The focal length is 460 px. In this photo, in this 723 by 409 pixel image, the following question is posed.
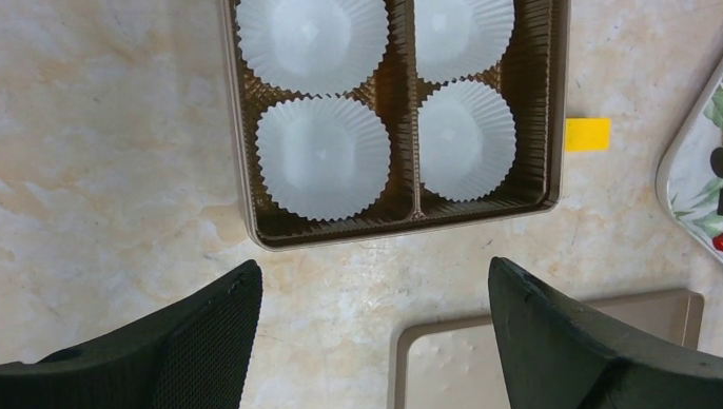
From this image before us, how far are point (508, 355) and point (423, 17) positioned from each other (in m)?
0.237

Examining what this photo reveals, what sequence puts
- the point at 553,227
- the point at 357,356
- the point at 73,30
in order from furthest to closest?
the point at 553,227, the point at 357,356, the point at 73,30

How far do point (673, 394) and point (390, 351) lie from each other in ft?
0.986

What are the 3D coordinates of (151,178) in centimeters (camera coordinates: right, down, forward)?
(-12.3, -1.5, 27.0)

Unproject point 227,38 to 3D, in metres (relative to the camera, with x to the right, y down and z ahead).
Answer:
(-0.065, -0.080, 0.223)

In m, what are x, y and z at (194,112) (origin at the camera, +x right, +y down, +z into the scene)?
(-0.098, -0.054, 0.271)

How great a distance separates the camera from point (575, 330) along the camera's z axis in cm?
8.5

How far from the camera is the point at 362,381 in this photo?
338 mm

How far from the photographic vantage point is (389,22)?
26.8cm

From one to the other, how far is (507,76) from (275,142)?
6.62 inches

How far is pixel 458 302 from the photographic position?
0.355 meters

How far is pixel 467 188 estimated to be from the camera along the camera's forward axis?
12.32 inches

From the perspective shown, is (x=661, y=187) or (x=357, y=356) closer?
(x=357, y=356)

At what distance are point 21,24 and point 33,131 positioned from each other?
5.4 centimetres

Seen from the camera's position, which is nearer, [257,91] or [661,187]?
[257,91]

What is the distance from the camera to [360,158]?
0.955 feet

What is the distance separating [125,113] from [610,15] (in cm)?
35.7

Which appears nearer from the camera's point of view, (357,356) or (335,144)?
(335,144)

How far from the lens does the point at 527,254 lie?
0.368 metres

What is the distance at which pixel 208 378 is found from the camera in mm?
101

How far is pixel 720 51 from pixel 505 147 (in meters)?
0.260

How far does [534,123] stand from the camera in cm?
30.0

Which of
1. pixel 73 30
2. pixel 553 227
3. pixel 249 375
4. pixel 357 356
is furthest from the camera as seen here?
pixel 553 227
